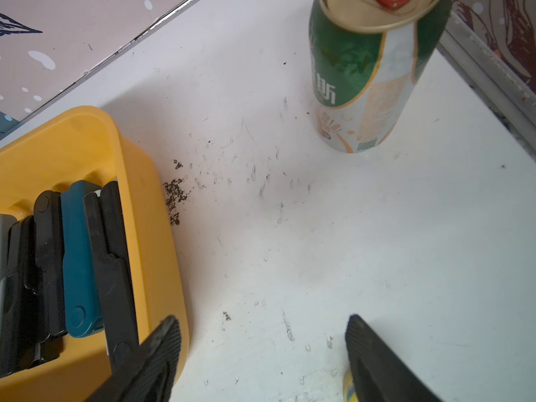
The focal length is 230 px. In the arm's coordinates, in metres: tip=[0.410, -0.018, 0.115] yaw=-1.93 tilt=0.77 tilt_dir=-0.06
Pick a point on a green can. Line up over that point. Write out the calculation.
Green can: pixel (364, 79)
Where the gripper would land: (298, 296)
Gap right in the picture ≈ 0.049 m
Gap up in the picture ≈ 0.107 m
Picture right, in the arm's axes = (cos(yaw), sin(yaw)) = (cos(-1.93), sin(-1.93)) = (-0.352, -0.936)
Picture up, in the arm's axes = (-sin(yaw), cos(yaw)) = (0.936, -0.352)
Move = gap right × picture right + gap up × picture up = 0.049 × (-0.352, -0.936) + 0.107 × (0.936, -0.352) = (0.083, -0.084) m
Target = tip + move = (0.410, -0.018) + (0.083, -0.084) = (0.493, -0.102) m
Length of the move = √(0.083² + (-0.084)²) = 0.118 m
Lined up before moving (within 0.02 m)? 0.118 ≥ 0.02, so no
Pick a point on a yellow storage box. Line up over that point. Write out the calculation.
Yellow storage box: pixel (47, 149)
Where the gripper would land: (298, 296)
Gap right in the picture ≈ -0.225 m
Gap up in the picture ≈ 0.121 m
Picture right, in the arm's axes = (cos(yaw), sin(yaw)) = (cos(-1.93), sin(-1.93)) = (-0.352, -0.936)
Picture up, in the arm's axes = (-sin(yaw), cos(yaw)) = (0.936, -0.352)
Move = gap right × picture right + gap up × picture up = -0.225 × (-0.352, -0.936) + 0.121 × (0.936, -0.352) = (0.192, 0.168) m
Target = tip + move = (0.410, -0.018) + (0.192, 0.168) = (0.602, 0.150) m
Length of the move = √(0.192² + 0.168²) = 0.255 m
Lined up before moving (within 0.02 m)? 0.255 ≥ 0.02, so no
